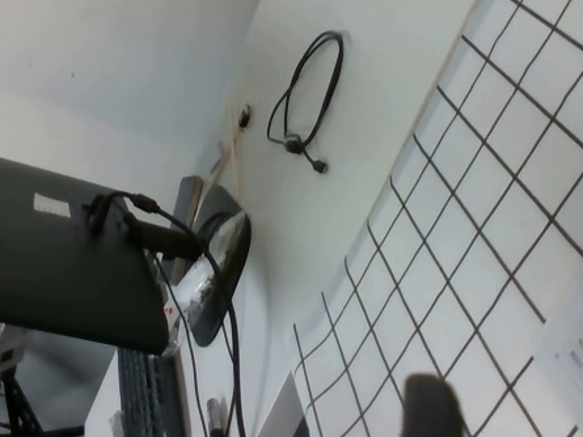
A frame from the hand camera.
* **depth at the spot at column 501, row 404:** 41.4 cm
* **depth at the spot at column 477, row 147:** 50.1 cm
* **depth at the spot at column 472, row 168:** 50.0 cm
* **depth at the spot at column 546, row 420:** 38.0 cm
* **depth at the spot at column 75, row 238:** 81.8 cm
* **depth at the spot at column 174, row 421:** 90.2 cm
